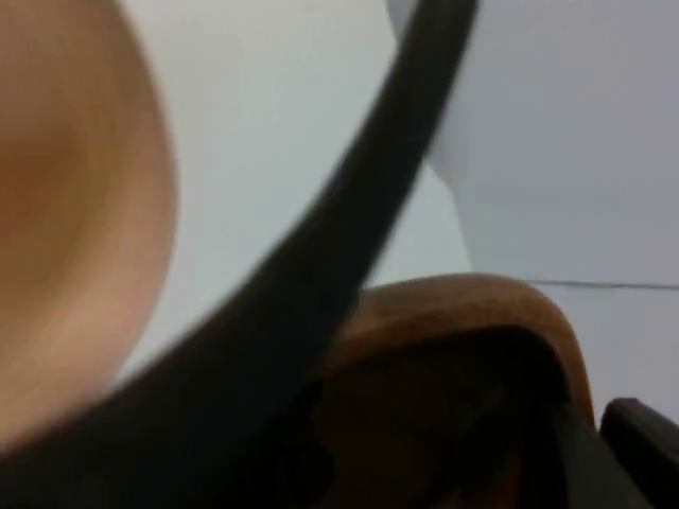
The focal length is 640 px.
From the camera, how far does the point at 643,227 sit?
547 mm

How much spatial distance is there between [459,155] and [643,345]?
24.4 cm

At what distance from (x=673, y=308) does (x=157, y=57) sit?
46.6 centimetres

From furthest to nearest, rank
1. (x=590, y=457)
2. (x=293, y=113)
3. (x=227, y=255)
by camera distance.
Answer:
(x=293, y=113) → (x=227, y=255) → (x=590, y=457)

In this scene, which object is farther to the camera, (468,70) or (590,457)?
(468,70)

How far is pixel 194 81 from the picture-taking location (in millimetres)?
377

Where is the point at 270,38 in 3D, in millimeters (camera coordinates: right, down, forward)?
(-45, -155, 430)

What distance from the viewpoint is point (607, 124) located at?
518 millimetres

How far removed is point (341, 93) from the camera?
1.629ft

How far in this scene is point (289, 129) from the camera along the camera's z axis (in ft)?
1.46

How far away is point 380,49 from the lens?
21.37 inches

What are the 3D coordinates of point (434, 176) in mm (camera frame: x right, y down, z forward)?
(93, -93, 623)

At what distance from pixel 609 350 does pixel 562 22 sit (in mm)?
310

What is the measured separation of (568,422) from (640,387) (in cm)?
58.6

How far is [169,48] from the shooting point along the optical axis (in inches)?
14.23

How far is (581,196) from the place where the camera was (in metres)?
0.56

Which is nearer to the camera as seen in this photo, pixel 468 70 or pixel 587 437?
pixel 587 437

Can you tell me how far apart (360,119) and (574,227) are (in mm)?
222

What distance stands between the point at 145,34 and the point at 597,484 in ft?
1.10

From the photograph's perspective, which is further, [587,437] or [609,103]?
[609,103]

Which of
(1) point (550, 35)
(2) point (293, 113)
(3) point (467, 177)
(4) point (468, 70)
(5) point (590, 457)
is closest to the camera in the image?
(5) point (590, 457)

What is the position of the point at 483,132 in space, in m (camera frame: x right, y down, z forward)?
(0.131, -0.128, 0.587)

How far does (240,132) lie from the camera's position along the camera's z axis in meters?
0.41
